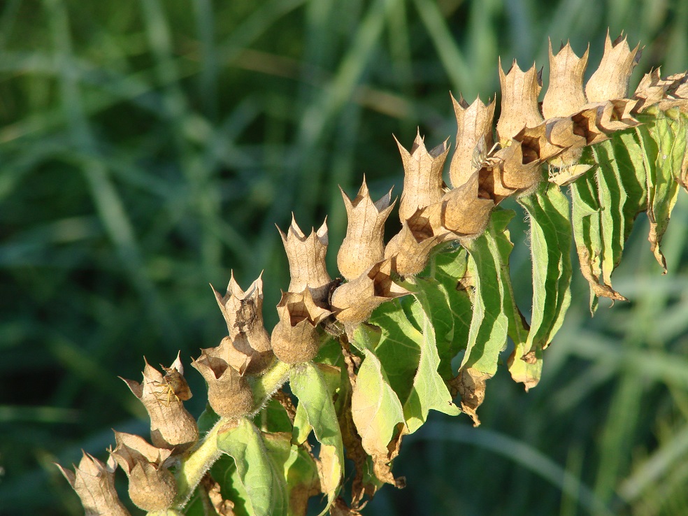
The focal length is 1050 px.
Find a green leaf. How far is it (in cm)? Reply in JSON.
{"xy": [486, 310], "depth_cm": 26.1}
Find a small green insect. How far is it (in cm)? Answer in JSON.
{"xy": [568, 174], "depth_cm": 25.2}
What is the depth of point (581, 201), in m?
0.26
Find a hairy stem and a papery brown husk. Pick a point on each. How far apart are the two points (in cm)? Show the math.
Hairy stem: pixel (197, 464), depth: about 25.6 cm
Papery brown husk: pixel (363, 232), depth: about 24.4 cm
Difference across the image: about 7.0 cm
Depth difference = 25.6 - 24.4 = 1.2 cm
Total distance = sqrt(difference across the image^2 + depth difference^2) = sqrt(7.0^2 + 1.2^2) = 7.1 cm
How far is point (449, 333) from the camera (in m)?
0.27
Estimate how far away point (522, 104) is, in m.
0.25
